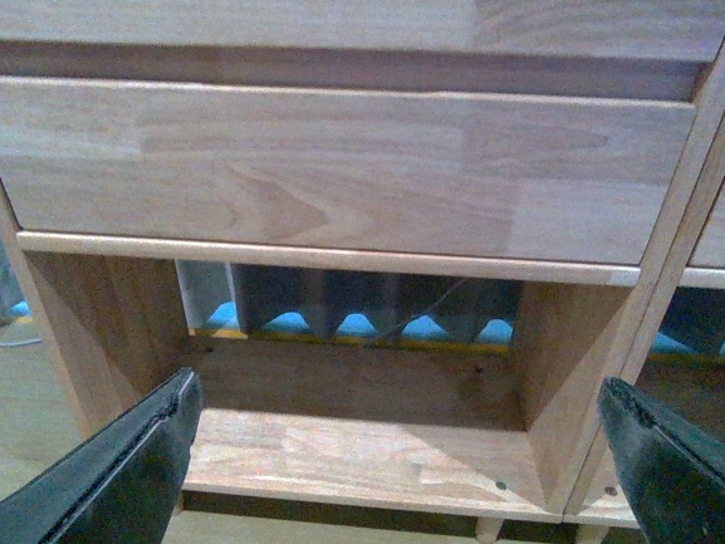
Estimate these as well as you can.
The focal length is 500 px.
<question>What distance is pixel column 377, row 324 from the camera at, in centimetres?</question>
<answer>Approximately 88.6 centimetres</answer>
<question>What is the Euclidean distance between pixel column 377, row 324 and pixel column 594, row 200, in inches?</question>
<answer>Approximately 21.1 inches</answer>
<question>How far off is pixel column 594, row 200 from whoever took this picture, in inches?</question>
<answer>Approximately 15.6 inches</answer>
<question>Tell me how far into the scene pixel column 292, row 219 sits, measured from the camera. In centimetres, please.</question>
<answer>Approximately 42.4 centimetres</answer>
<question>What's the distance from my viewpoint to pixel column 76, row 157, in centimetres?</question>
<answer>Approximately 41.0 centimetres</answer>
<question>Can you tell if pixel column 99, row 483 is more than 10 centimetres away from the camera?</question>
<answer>No</answer>
